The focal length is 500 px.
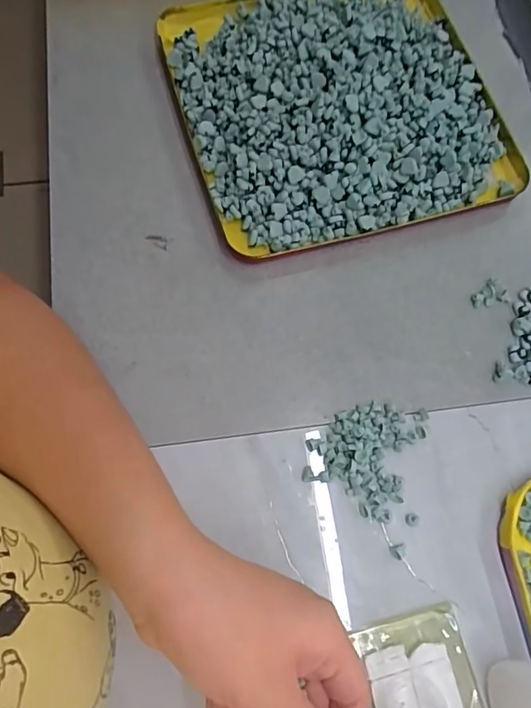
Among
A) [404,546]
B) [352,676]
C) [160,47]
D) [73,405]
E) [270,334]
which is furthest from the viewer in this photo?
[160,47]

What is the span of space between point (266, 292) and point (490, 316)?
0.161m

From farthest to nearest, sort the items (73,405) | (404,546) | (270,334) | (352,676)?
(270,334)
(404,546)
(73,405)
(352,676)

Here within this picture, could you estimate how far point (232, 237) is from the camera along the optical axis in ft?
1.193

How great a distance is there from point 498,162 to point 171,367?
0.296 metres

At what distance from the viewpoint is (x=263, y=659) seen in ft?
0.630

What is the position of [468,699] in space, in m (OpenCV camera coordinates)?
(0.114, 0.195, 0.269)

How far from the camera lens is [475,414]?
13.12 inches

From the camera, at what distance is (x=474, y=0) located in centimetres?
46.2

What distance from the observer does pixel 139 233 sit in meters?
0.373

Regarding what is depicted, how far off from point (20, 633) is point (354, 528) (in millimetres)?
189

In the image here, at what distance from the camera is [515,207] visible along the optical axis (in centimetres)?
38.6

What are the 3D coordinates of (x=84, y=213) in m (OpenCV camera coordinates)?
(-0.138, -0.106, 0.393)

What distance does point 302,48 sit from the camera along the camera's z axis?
1.288 ft

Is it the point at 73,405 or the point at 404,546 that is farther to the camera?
the point at 404,546

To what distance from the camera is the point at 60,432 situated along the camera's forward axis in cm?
23.0

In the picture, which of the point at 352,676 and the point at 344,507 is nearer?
the point at 352,676

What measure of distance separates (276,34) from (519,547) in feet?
1.321

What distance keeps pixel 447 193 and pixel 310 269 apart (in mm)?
116

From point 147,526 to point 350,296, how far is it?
219mm

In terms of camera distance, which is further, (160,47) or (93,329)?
(160,47)

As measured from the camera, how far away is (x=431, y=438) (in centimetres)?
32.5

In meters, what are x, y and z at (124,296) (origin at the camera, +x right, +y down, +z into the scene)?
(-0.099, -0.040, 0.357)
